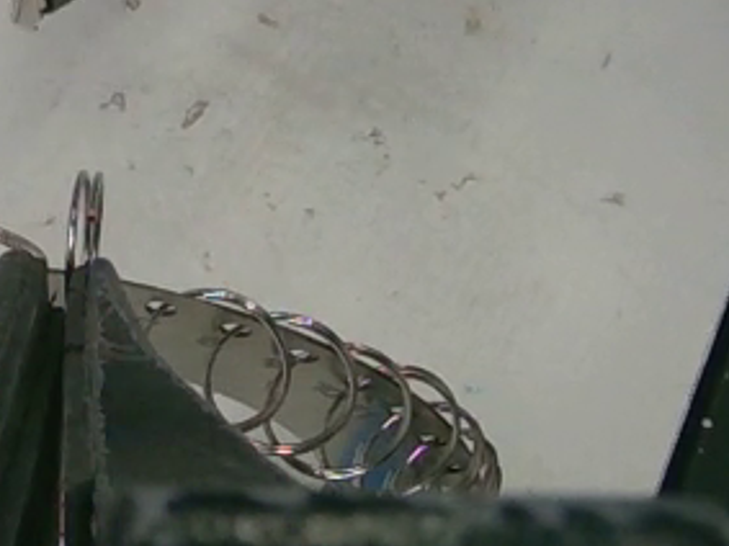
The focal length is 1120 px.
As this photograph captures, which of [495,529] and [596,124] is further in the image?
[596,124]

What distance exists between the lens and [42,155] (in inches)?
12.37

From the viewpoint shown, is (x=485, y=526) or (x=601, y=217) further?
(x=601, y=217)

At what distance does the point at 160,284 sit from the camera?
1.008ft

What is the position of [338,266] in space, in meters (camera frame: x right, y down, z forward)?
(-0.008, -0.002, 0.322)

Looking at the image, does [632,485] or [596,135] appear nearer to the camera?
[632,485]

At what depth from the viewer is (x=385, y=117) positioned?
1.136ft

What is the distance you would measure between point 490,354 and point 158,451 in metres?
0.245

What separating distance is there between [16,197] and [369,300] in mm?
103

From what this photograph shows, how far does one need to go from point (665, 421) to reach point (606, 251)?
49 millimetres

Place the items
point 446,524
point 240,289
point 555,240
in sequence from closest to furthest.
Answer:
point 446,524 < point 240,289 < point 555,240

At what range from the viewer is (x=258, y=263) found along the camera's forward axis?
0.317 meters

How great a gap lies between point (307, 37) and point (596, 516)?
0.327m

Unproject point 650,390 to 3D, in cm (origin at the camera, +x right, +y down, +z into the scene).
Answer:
(7.4, 3.0, 32.9)

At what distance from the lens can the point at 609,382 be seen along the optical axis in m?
0.327

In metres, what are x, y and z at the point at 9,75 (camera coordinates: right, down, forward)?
(-0.107, -0.059, 0.322)

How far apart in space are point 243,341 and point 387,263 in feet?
0.157

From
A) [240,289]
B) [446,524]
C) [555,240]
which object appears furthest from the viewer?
[555,240]

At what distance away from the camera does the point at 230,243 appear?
12.49 inches

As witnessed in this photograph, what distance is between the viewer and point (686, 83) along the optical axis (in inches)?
14.78

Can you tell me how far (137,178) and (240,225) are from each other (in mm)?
33

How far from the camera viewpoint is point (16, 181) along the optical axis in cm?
30.9

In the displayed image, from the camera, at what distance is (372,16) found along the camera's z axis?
0.360 metres
